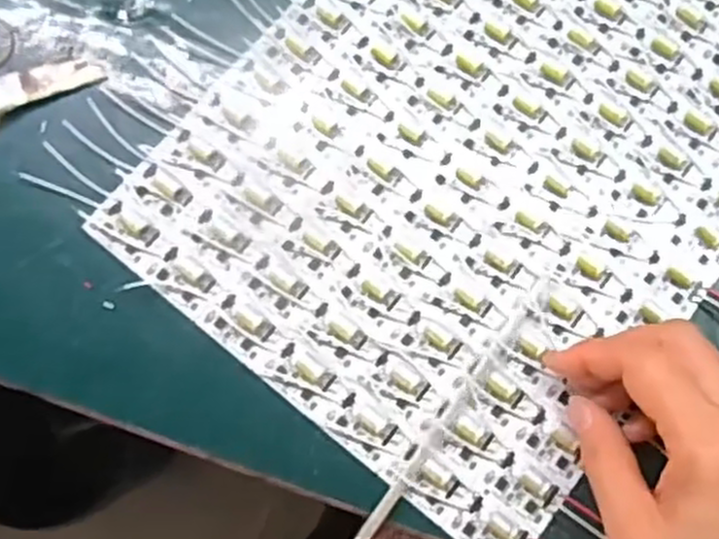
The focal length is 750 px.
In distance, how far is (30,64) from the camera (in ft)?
1.27

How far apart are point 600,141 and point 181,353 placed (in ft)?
0.70

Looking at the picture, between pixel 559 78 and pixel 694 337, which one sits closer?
pixel 694 337

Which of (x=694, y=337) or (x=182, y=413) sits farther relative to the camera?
(x=182, y=413)

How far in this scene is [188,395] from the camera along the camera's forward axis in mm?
352

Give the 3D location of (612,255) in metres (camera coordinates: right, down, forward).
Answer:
(0.117, -0.006, 0.335)

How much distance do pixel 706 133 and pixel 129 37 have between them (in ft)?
0.94

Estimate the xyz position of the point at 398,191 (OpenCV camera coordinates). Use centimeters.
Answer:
(2.0, -3.7, 35.2)

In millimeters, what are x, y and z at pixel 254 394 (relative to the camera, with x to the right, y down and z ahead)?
(-43, 53, 346)

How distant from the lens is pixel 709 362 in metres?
0.28

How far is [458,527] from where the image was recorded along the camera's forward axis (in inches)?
12.76

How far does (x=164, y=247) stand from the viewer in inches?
14.21

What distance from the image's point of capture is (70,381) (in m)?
0.36

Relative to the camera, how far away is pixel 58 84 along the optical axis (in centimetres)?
38.2

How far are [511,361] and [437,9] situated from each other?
17.6 centimetres

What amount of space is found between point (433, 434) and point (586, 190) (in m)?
0.13

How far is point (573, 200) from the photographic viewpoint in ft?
1.12

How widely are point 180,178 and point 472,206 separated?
136mm

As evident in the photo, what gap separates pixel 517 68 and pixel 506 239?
8.6 cm

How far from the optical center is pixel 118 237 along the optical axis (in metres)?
0.36
